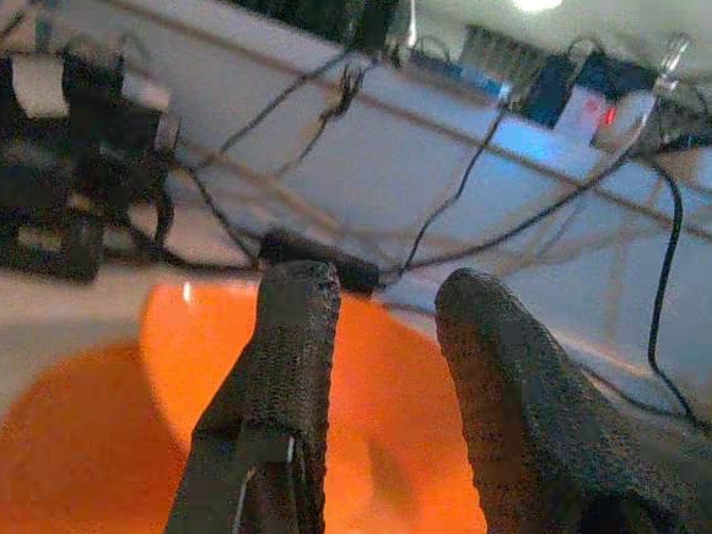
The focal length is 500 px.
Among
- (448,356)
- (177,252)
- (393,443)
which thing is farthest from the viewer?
(177,252)

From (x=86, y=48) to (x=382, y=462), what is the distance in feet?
1.865

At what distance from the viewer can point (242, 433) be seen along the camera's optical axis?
2.38 inches

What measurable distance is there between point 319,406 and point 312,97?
0.542 meters

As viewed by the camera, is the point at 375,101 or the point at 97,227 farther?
the point at 375,101

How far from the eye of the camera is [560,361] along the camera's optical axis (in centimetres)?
6.9

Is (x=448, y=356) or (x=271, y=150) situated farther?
(x=271, y=150)

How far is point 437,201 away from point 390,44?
0.632ft

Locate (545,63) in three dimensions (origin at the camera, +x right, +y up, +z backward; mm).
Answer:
(222, 239, -584)

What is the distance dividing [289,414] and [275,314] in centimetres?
2.4

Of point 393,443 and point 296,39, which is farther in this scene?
point 296,39

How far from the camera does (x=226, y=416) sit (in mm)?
65

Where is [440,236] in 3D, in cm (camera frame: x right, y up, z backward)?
(9.5, 3.4, -56.7)

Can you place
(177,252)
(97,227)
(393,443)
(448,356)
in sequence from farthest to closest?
1. (177,252)
2. (97,227)
3. (393,443)
4. (448,356)

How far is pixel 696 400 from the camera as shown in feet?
1.860

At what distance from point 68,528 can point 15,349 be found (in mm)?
130

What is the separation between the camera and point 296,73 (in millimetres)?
560

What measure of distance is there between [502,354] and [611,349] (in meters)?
0.580

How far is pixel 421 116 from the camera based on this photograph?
54.5 cm

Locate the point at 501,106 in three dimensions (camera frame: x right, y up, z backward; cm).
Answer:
(15.1, 16.7, -52.0)

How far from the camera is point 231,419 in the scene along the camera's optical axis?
0.064 meters

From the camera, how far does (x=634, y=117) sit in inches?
21.03

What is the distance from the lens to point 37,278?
1.090 ft
